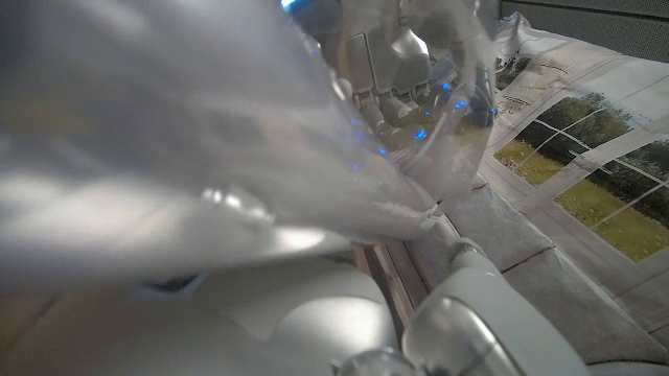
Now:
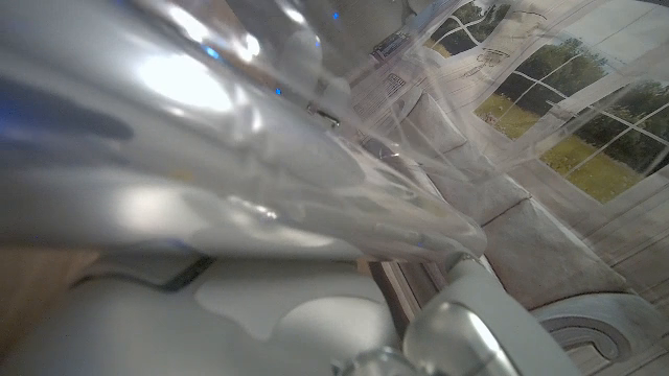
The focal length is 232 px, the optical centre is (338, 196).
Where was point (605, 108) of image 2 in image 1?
[633, 162]
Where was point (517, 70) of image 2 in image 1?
[539, 119]
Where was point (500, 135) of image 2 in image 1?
[521, 180]
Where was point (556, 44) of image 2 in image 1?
[578, 97]
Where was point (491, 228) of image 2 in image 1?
[512, 275]
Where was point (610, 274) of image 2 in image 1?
[649, 341]
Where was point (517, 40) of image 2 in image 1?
[538, 90]
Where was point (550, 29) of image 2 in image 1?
[571, 83]
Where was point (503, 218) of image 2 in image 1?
[525, 266]
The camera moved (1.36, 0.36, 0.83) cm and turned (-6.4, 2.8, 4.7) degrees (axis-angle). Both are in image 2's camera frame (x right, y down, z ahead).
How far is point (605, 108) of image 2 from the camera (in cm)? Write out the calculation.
In image 1: (633, 162)
Lens distortion: small
With the camera's turn undone = (633, 162) rotated by (6.4, -2.8, -4.7) degrees = (608, 115)
Shift in y = 115 - 108 = 7 px, too small to triangulate
Depth by eye ≈ 46.0 cm
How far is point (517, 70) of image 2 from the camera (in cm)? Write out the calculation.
In image 1: (539, 119)
Lens distortion: small, but non-square pixels can throw off triangulation
Depth by eye ≈ 59.6 cm
